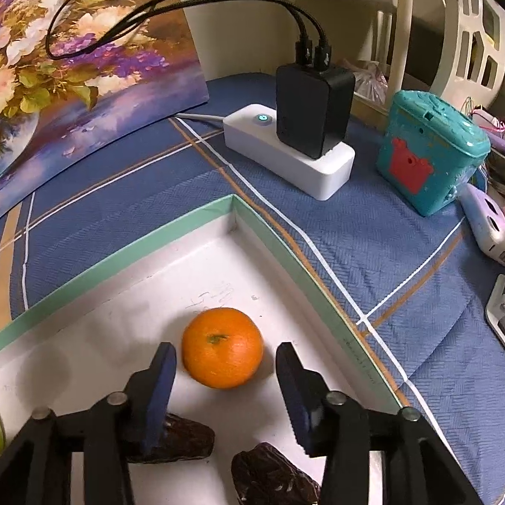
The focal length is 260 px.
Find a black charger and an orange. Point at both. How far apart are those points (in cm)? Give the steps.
Black charger: pixel (313, 109), depth ~ 13.2 cm
Orange: pixel (223, 347), depth ~ 10.8 cm
Offset in the image plane ~ 14.6 cm
Depth offset = 13.2 - 10.8 = 2.4 cm
Straight-line distance = sqrt(offset in the image plane**2 + depth offset**2) = sqrt(14.6**2 + 2.4**2) = 14.8 cm
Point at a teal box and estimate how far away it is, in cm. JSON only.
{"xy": [430, 155], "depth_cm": 12.9}
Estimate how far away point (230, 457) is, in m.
0.112
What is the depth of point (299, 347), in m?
0.134
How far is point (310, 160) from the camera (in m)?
0.169
